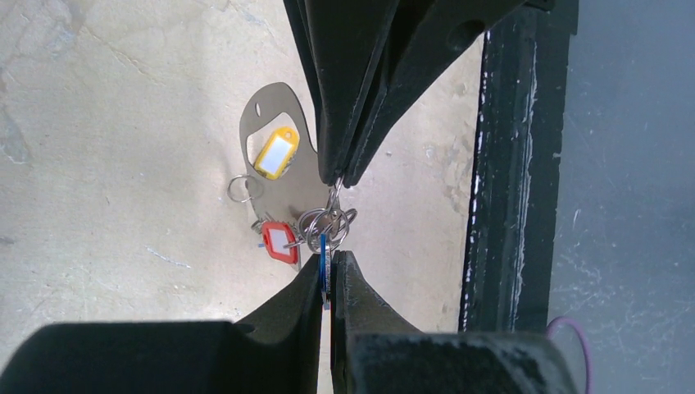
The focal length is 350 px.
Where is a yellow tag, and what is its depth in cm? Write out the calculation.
Pixel: (279, 151)
Opposite edges: (264, 175), (291, 129)
Size in the image = sqrt((291 - 264)^2 + (175 - 129)^2) = 53 px
Physical size: about 4.6 cm
Depth = focal length * physical size / size in the image = 350 * 4.6 / 53 = 30.4 cm
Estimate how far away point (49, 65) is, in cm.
24.0
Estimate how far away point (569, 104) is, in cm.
40.5
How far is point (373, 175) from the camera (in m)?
0.325
